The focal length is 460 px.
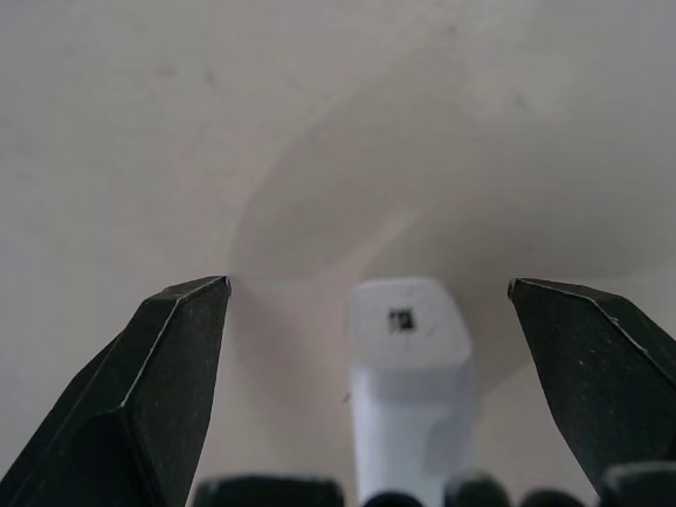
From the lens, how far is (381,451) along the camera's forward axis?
0.087m

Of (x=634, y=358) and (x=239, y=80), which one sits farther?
(x=239, y=80)

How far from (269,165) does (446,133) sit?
1.47 inches

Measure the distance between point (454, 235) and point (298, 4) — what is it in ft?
0.187

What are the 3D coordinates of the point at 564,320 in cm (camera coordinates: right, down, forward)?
(4.1, 1.2, 8.5)

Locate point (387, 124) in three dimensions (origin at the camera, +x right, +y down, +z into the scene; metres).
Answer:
(0.010, -0.026, 0.094)

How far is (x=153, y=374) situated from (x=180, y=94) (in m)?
0.057

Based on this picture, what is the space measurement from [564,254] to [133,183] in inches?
3.81

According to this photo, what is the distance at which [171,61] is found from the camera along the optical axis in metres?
0.091

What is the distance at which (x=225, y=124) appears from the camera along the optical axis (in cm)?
9.5

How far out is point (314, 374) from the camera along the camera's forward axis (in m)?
0.114

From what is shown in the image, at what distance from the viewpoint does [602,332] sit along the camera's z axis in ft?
0.240

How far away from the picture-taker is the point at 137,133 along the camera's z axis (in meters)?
0.096

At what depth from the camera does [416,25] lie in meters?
0.087

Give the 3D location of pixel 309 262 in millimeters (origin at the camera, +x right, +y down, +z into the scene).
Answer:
(-7, 2, 106)

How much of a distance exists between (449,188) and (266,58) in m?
0.046

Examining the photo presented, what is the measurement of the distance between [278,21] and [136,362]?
0.066 meters

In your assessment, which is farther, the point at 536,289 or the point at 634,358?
the point at 536,289

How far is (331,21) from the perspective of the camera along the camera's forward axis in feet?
0.286

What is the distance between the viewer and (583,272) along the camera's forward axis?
0.346ft

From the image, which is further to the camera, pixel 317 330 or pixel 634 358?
pixel 317 330
